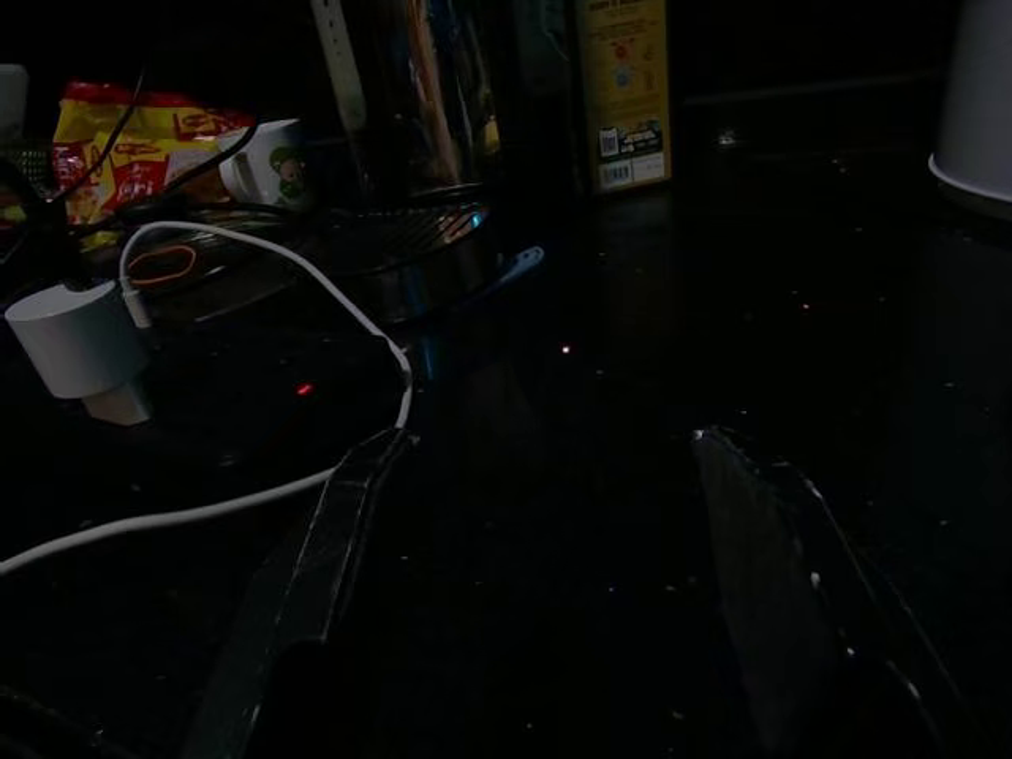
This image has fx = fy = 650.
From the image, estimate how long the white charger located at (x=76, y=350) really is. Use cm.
5.5 cm
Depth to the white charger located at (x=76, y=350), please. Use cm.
22.9 cm
